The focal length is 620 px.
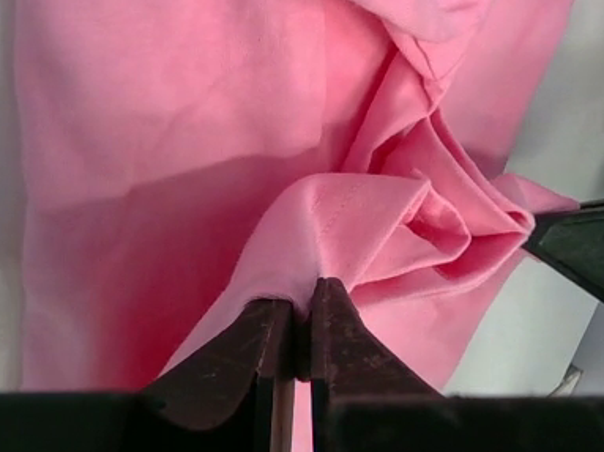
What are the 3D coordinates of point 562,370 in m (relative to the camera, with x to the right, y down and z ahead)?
(0.309, 0.172, 0.717)

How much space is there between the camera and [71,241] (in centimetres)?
15.0

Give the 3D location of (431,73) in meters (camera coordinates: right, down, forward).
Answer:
(0.040, -0.048, 0.190)

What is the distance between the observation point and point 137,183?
153 millimetres

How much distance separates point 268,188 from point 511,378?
1.487 ft

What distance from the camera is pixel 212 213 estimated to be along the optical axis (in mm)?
170

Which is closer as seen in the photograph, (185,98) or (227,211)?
(185,98)

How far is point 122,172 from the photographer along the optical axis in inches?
5.85

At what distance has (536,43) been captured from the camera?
262 millimetres

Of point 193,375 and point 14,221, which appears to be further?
point 14,221

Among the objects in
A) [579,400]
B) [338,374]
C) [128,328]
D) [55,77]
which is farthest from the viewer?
[128,328]

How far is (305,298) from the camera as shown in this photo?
0.423 feet

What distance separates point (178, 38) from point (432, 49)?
0.266 ft

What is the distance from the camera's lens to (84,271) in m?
0.156

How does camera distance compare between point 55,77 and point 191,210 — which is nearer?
point 55,77

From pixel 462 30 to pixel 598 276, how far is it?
0.397 feet

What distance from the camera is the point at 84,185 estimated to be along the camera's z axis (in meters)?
0.144

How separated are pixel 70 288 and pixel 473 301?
210 millimetres

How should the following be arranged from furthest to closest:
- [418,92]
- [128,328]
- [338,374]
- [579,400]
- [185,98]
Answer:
1. [418,92]
2. [128,328]
3. [185,98]
4. [338,374]
5. [579,400]

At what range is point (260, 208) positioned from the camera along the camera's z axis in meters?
0.179

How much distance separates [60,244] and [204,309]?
1.91 inches

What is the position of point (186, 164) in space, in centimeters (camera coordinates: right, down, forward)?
(-2.9, -1.6, 15.8)

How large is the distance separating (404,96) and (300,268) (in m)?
0.081
